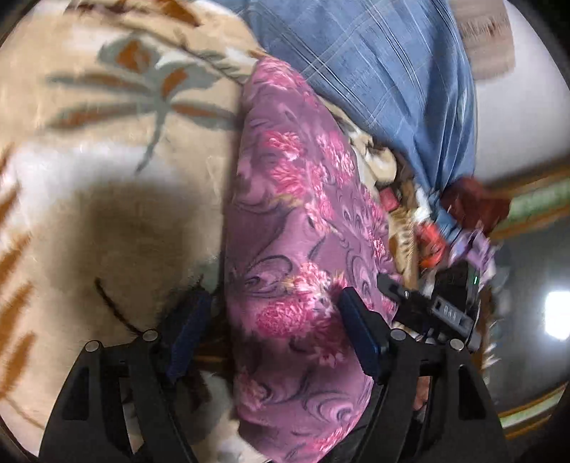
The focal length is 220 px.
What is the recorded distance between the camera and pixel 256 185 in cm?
11.7

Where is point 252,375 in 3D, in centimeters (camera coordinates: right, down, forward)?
(-1.5, 7.1, 9.1)

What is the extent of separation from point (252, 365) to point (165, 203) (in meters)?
0.092

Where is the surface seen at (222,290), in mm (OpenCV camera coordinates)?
(-35, 33, 116)

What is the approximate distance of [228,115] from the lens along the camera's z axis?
0.502ft

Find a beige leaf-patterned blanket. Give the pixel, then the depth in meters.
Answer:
(106, 149), 0.076 meters

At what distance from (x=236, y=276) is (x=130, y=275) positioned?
53mm

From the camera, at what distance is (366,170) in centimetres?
39.2

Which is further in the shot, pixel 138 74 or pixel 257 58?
pixel 257 58

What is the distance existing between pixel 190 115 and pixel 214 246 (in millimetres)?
90

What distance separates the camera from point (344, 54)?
260 millimetres

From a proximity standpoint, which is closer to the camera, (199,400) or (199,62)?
(199,400)

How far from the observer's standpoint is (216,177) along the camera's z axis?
13.0cm

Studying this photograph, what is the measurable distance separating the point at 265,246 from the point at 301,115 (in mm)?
109

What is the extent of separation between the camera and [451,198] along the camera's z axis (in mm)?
644

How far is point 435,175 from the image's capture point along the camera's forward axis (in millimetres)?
613

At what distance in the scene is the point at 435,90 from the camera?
0.329 metres
